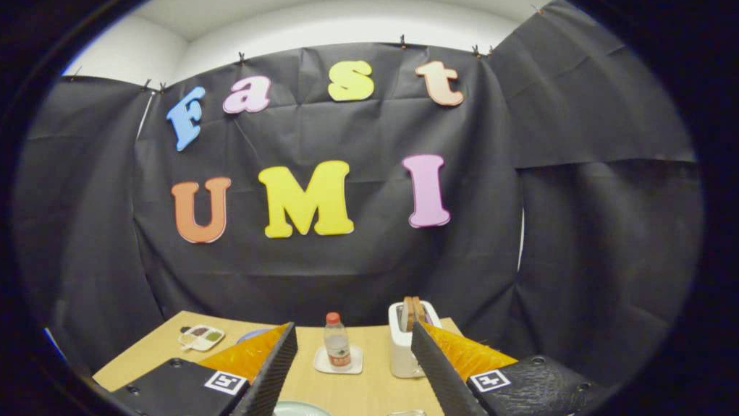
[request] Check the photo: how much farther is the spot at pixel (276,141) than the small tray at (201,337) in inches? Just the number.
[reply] 14.2
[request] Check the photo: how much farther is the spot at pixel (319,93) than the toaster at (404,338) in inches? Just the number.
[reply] 18.7
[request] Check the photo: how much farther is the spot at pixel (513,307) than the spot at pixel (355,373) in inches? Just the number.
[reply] 13.5
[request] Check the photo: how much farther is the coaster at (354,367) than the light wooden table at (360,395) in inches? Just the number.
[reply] 4.5
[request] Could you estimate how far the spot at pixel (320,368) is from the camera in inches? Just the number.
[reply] 18.7
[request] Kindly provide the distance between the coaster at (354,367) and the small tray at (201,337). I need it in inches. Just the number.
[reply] 21.3
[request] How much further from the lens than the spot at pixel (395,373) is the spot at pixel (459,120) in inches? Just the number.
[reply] 17.7
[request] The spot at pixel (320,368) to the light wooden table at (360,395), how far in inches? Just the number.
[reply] 6.1
